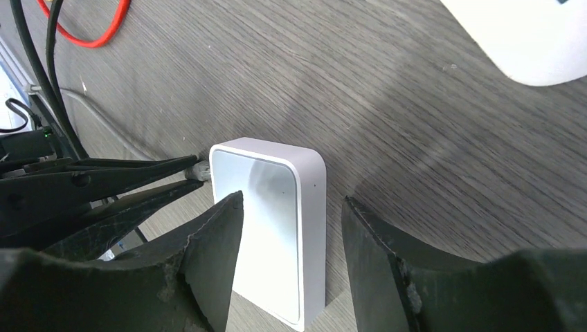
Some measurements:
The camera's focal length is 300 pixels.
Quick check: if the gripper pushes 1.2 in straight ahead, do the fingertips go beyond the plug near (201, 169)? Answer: no
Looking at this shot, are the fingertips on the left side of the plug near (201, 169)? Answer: no
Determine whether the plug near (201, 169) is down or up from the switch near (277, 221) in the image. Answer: up
